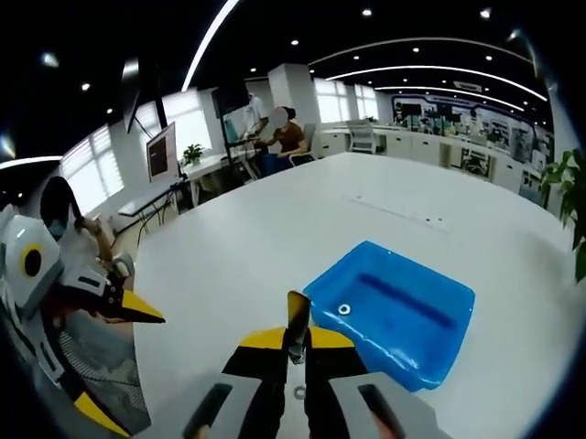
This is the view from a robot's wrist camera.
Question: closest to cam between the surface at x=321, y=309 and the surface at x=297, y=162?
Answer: the surface at x=321, y=309

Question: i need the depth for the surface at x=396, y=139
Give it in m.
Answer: approx. 2.09 metres

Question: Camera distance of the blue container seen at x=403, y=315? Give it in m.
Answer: approx. 0.19 metres

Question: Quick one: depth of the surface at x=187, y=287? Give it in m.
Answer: approx. 0.30 metres

